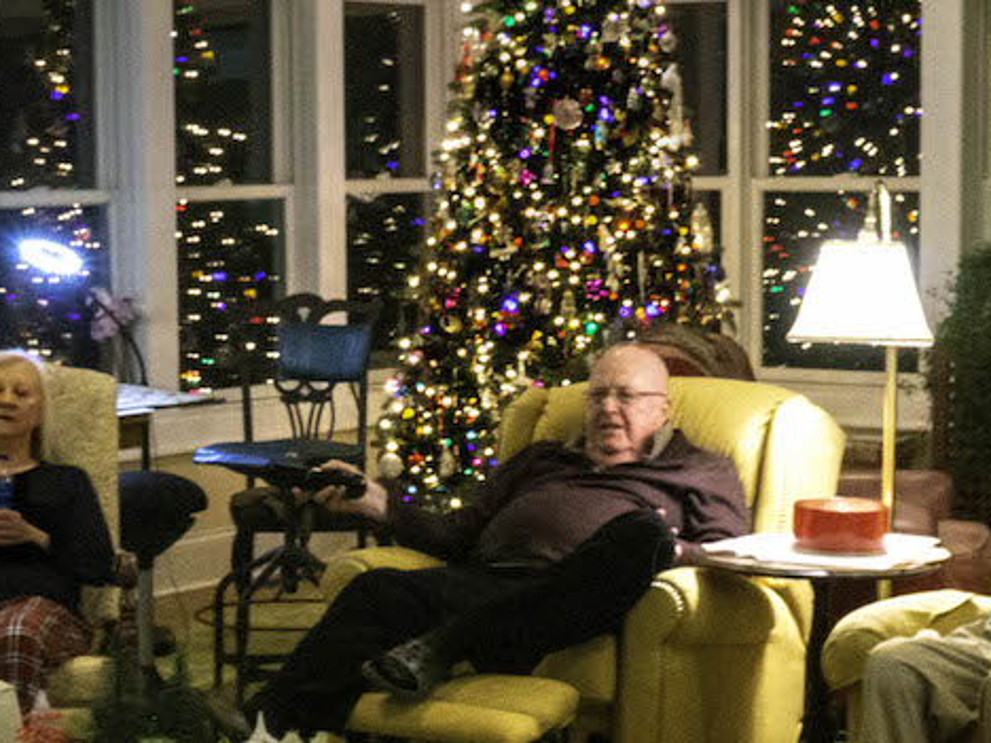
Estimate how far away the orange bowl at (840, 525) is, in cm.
630.6
